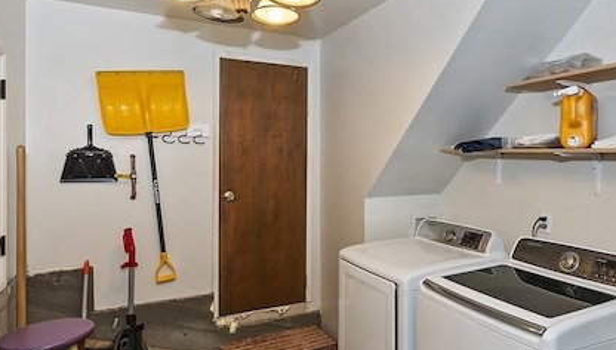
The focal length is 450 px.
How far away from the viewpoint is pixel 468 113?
8.27 ft

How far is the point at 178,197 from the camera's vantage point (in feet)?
10.6

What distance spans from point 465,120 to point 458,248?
30.1 inches

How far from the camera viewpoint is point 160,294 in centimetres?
318

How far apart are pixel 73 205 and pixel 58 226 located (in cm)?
15

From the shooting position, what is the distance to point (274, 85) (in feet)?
11.3

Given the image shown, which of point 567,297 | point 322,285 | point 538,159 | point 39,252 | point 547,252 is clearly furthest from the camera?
point 322,285

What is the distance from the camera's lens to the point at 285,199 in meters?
3.49

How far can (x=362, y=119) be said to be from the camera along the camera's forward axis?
9.75 ft

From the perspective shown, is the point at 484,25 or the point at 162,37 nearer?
the point at 484,25

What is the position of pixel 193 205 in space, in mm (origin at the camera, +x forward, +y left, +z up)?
(3257, 790, -220)

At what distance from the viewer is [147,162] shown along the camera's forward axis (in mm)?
3153

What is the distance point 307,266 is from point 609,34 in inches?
99.5

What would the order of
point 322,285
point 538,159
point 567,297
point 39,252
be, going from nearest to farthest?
point 567,297, point 538,159, point 39,252, point 322,285

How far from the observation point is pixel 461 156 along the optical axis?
2802mm

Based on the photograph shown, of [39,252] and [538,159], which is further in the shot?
[39,252]

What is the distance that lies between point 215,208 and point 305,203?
0.69m

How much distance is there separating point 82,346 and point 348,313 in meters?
1.30

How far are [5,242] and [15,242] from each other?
274mm

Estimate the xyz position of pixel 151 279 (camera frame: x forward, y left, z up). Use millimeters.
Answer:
(3152, 1044, -714)

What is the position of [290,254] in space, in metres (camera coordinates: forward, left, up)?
(3.51, 0.12, -0.62)

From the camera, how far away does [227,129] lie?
332cm

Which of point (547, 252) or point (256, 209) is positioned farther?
point (256, 209)
